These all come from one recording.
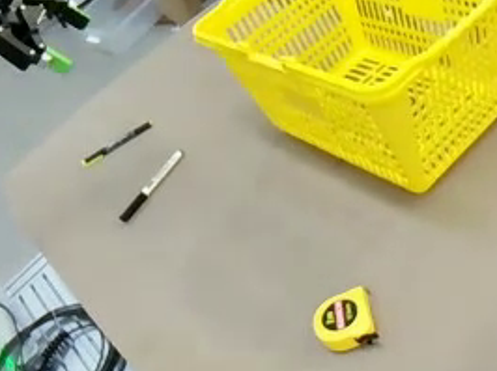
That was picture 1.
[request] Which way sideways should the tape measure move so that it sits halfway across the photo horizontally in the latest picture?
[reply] left
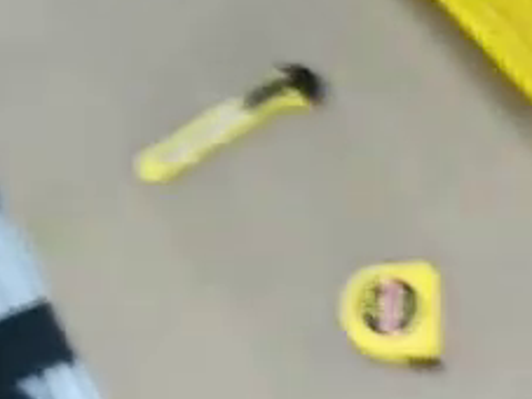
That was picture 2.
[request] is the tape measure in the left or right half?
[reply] right
